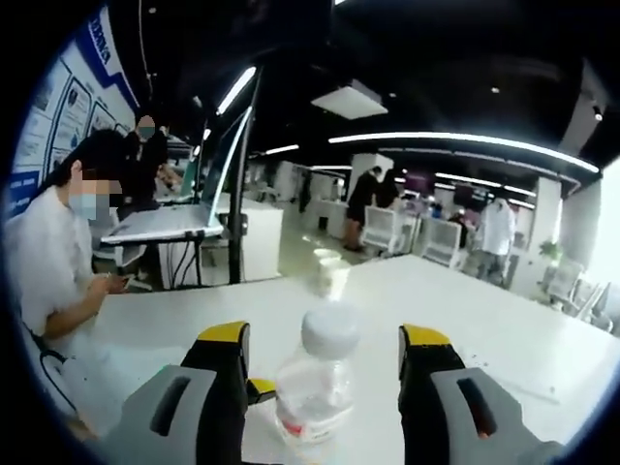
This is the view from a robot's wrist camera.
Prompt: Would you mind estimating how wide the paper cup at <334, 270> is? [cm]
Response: Approx. 6.4 cm

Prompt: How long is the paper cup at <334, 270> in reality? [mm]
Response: Approx. 93 mm

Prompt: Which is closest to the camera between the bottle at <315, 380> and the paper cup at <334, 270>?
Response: The bottle

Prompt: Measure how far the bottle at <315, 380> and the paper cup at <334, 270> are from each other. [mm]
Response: Approx. 350 mm

